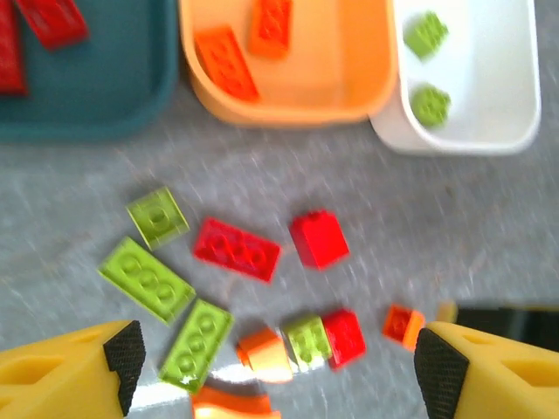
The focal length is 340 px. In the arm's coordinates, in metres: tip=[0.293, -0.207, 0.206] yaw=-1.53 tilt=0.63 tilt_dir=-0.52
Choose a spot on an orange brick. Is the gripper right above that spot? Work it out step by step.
Orange brick: pixel (264, 353)
Spot straight below the gripper: (194, 270)
Error right in the image ≈ 0.048 m
Error up in the image ≈ -0.061 m
Image right, in the arm's axes = (cos(yaw), sin(yaw)) = (cos(-1.53), sin(-1.53)) = (0.041, -0.999)
Image up, in the arm's axes = (-sin(yaw), cos(yaw)) = (0.999, 0.041)
Move = error right * image right + error up * image up = 0.048 * (0.041, -0.999) + (-0.061) * (0.999, 0.041) = (-0.059, -0.050) m
Goal = tip + move = (0.293, -0.207) + (-0.059, -0.050) = (0.234, -0.257) m
Length of the move = sqrt((-0.059)^2 + (-0.050)^2) = 0.077 m
Lined up (within 0.02 m)? 0.077 >= 0.02, so no
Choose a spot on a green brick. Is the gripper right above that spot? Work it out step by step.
Green brick: pixel (196, 343)
Spot straight below the gripper: (194, 270)
Error right in the image ≈ 0.001 m
Error up in the image ≈ -0.055 m
Image right, in the arm's axes = (cos(yaw), sin(yaw)) = (cos(-1.53), sin(-1.53)) = (0.041, -0.999)
Image up, in the arm's axes = (-sin(yaw), cos(yaw)) = (0.999, 0.041)
Move = error right * image right + error up * image up = 0.001 * (0.041, -0.999) + (-0.055) * (0.999, 0.041) = (-0.055, -0.003) m
Goal = tip + move = (0.293, -0.207) + (-0.055, -0.003) = (0.238, -0.210) m
Length of the move = sqrt((-0.055)^2 + (-0.003)^2) = 0.055 m
Lined up (within 0.02 m)? 0.055 >= 0.02, so no
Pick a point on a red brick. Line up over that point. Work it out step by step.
Red brick: pixel (237, 249)
Spot straight below the gripper: (194, 270)
Error right in the image ≈ 0.030 m
Error up in the image ≈ 0.018 m
Image right, in the arm's axes = (cos(yaw), sin(yaw)) = (cos(-1.53), sin(-1.53)) = (0.041, -0.999)
Image up, in the arm's axes = (-sin(yaw), cos(yaw)) = (0.999, 0.041)
Move = error right * image right + error up * image up = 0.030 * (0.041, -0.999) + 0.018 * (0.999, 0.041) = (0.019, -0.029) m
Goal = tip + move = (0.293, -0.207) + (0.019, -0.029) = (0.312, -0.236) m
Length of the move = sqrt(0.019^2 + (-0.029)^2) = 0.035 m
Lined up to begin with (within 0.02 m)? 0.035 >= 0.02, so no
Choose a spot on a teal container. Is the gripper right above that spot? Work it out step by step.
Teal container: pixel (132, 97)
Spot straight below the gripper: (194, 270)
Error right in the image ≈ -0.049 m
Error up in the image ≈ 0.134 m
Image right, in the arm's axes = (cos(yaw), sin(yaw)) = (cos(-1.53), sin(-1.53)) = (0.041, -0.999)
Image up, in the arm's axes = (-sin(yaw), cos(yaw)) = (0.999, 0.041)
Move = error right * image right + error up * image up = -0.049 * (0.041, -0.999) + 0.134 * (0.999, 0.041) = (0.132, 0.054) m
Goal = tip + move = (0.293, -0.207) + (0.132, 0.054) = (0.425, -0.153) m
Length of the move = sqrt(0.132^2 + 0.054^2) = 0.143 m
Lined up (within 0.02 m)? 0.143 >= 0.02, so no
